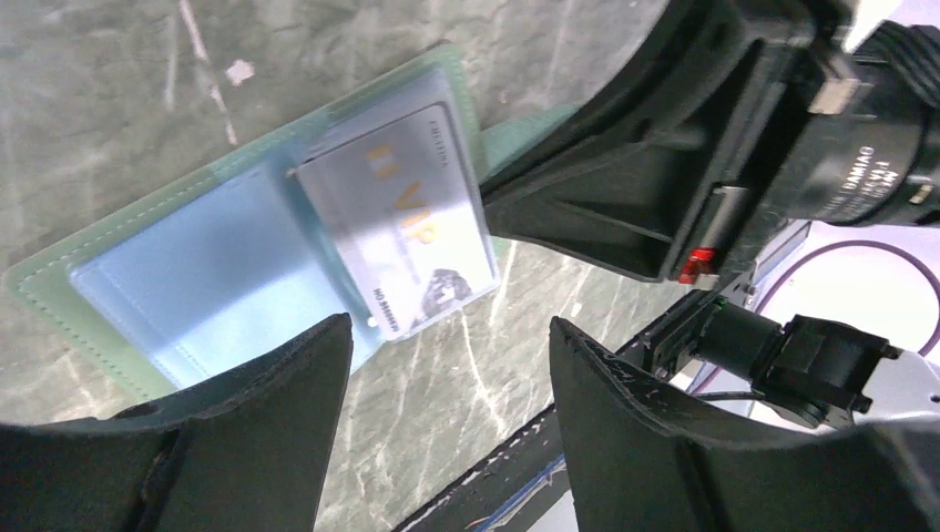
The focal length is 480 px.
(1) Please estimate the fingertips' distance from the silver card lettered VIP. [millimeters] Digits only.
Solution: 58
